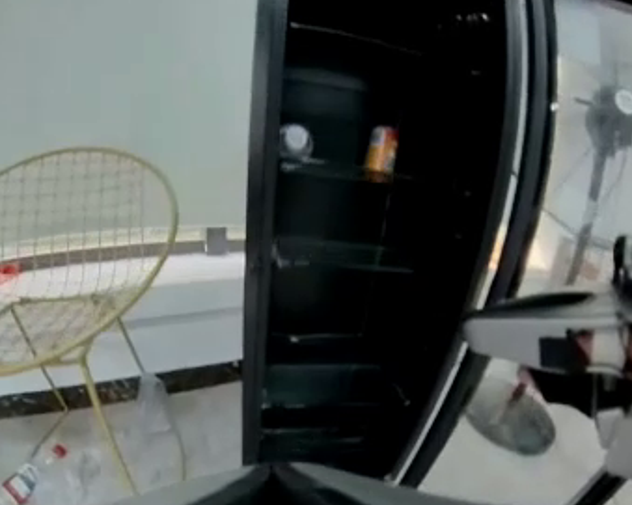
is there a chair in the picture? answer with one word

yes

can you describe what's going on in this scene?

a tall black cabinet with shelves stands open, with an orange can and a pale round item on one of its upper shelves. to the left is a gold wire chair with clear plastic bottles on the floor near it. part of a robot gripper shows on the right, in front of the glass door.

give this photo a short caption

robot gripper at an open dark cabinet

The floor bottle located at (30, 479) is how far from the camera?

29.0 centimeters

